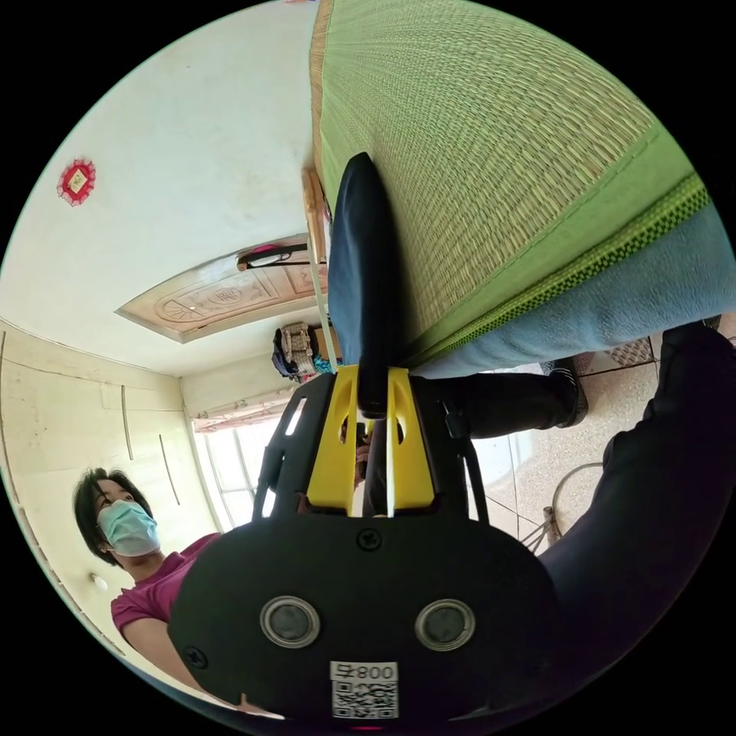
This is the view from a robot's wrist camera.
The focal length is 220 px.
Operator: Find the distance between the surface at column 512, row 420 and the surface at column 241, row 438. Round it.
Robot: They're about 459 cm apart.
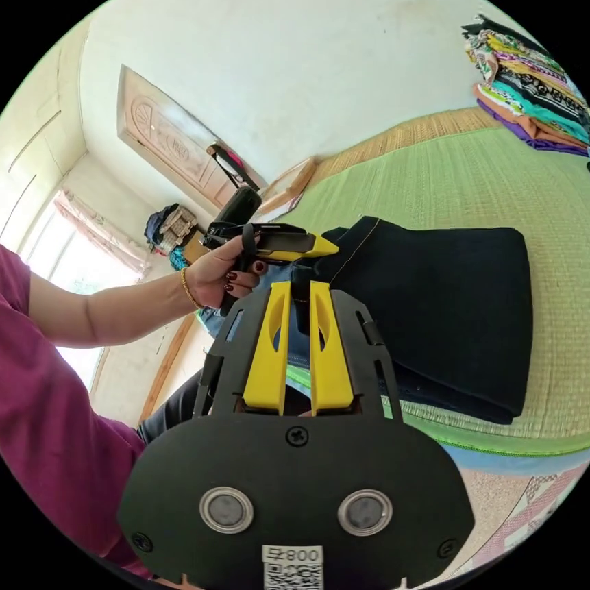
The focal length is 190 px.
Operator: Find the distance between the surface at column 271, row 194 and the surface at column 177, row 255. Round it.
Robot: They're about 219 cm apart.
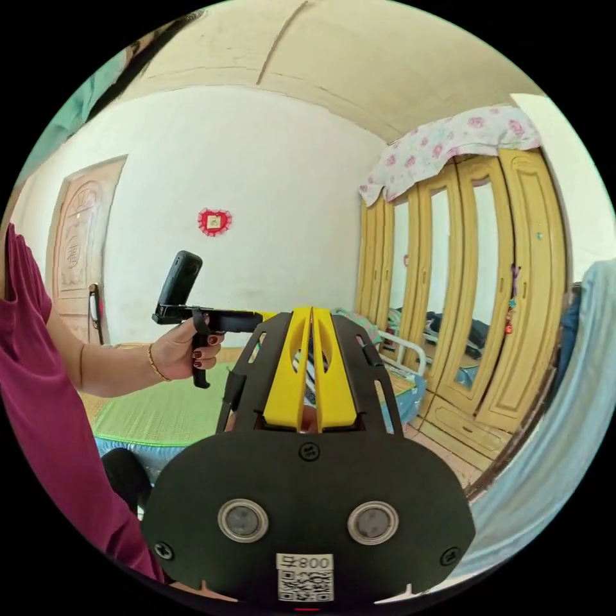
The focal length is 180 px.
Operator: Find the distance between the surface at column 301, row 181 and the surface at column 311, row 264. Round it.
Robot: They're about 94 cm apart.
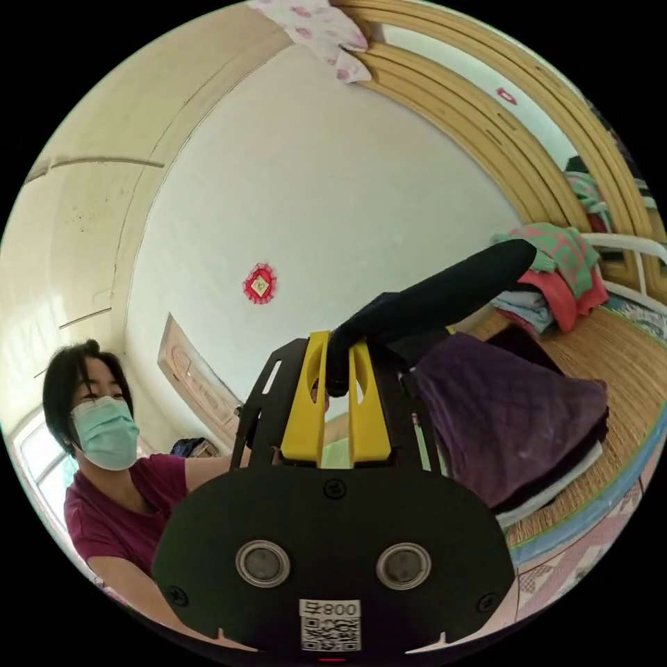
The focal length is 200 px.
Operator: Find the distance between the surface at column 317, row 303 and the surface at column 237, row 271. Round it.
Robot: They're about 78 cm apart.
